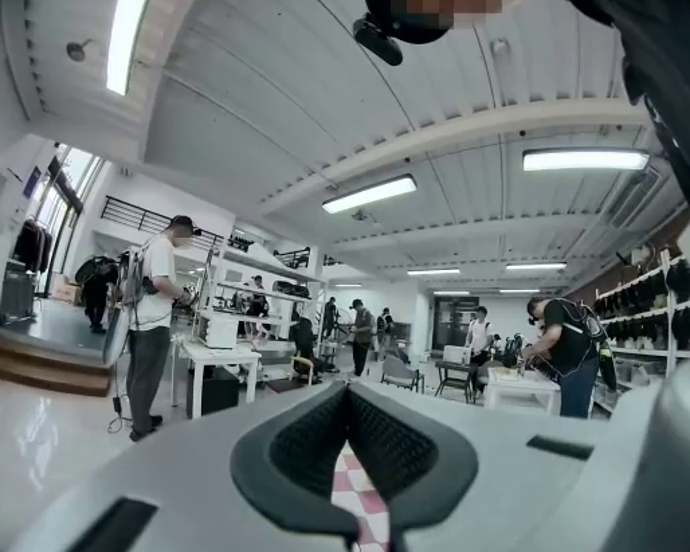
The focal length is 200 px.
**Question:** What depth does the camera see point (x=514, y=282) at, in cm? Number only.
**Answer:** 414.9

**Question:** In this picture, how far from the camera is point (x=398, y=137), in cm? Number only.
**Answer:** 175.5

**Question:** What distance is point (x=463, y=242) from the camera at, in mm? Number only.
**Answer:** 3607

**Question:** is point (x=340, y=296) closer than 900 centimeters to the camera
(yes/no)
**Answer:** Yes.

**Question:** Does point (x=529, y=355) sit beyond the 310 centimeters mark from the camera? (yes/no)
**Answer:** No.

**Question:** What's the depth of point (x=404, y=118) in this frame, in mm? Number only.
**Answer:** 1553

